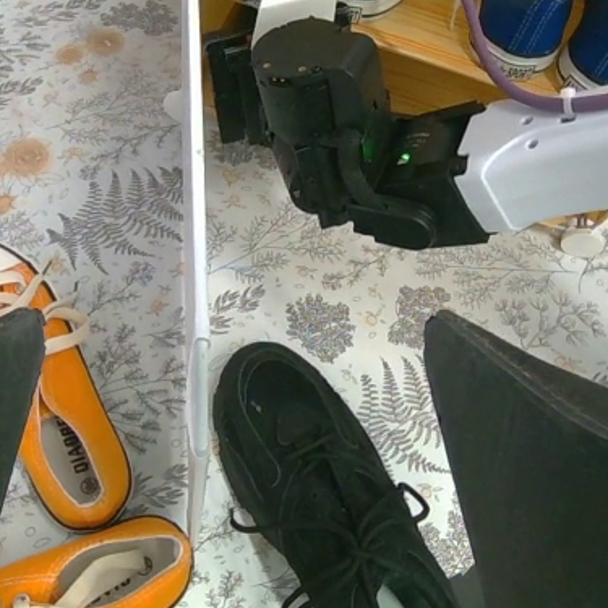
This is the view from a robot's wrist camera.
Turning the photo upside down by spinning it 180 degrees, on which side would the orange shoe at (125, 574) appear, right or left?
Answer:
right
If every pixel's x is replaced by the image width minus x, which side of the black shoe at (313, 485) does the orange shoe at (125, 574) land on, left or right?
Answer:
right
